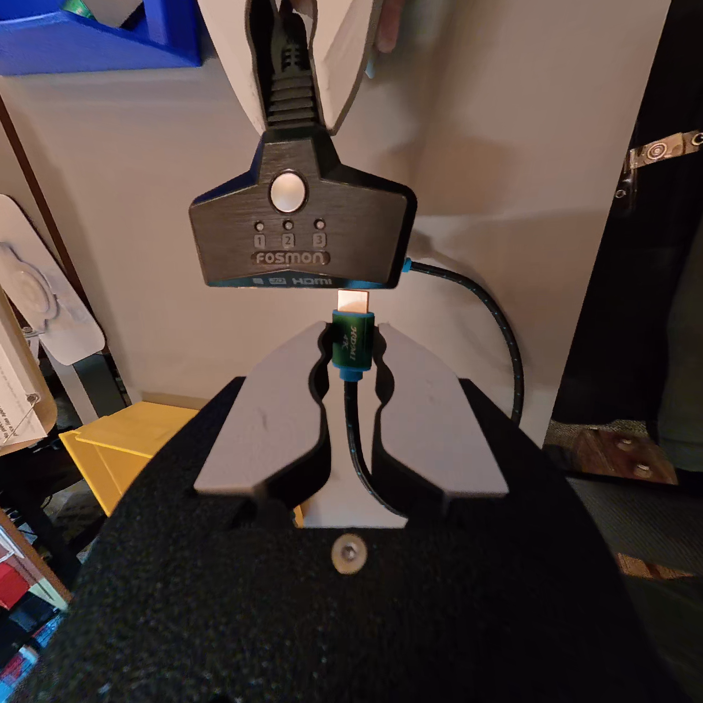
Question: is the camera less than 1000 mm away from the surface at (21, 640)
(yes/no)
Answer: No.

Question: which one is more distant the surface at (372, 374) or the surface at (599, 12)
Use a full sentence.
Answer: Looking at the surface at (372, 374) and the surface at (599, 12), the one further back is the surface at (372, 374).

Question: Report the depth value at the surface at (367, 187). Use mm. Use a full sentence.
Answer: The range from the camera to the surface at (367, 187) is 111 mm.

